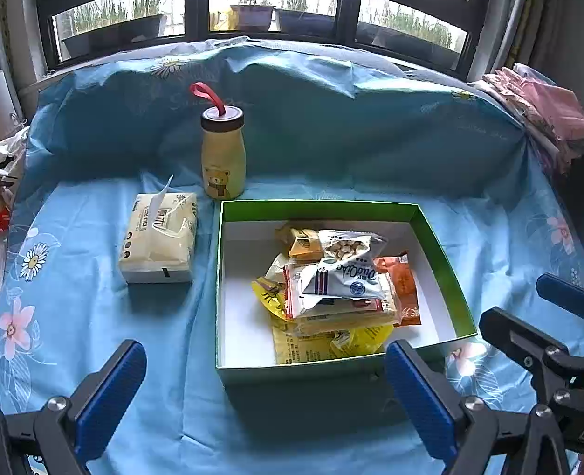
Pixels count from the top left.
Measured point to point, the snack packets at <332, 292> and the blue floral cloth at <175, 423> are 20.2 cm apart.
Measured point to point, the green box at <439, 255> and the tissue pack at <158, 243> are 34.1 cm apart.
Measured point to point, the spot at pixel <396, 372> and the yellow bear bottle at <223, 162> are 36.7 cm apart.
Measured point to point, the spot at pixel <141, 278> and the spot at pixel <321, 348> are 22.9 cm apart.
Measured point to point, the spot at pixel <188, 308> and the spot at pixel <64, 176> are 43.4 cm apart.
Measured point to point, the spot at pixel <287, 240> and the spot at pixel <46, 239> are 39.1 cm apart.
